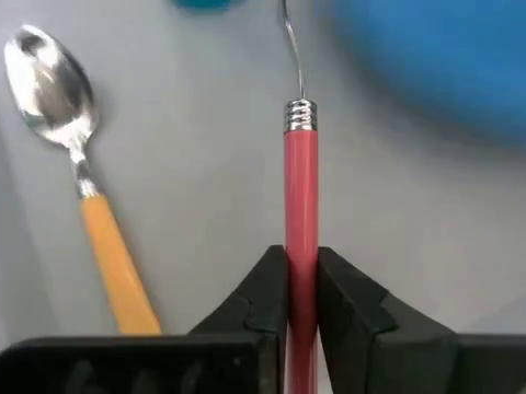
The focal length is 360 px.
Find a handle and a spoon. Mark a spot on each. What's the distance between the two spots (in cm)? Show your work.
Handle: pixel (137, 321), depth ≈ 17.0 cm
Spoon: pixel (49, 85), depth ≈ 18.5 cm
Difference across the image ≈ 12.9 cm
Depth difference = 18.5 - 17.0 = 1.5 cm
Distance = √(difference across the image² + depth difference²) = √(12.9² + 1.5²) = 13.0 cm
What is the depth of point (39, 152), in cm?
19.0
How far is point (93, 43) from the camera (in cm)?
20.2
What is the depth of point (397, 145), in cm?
18.7
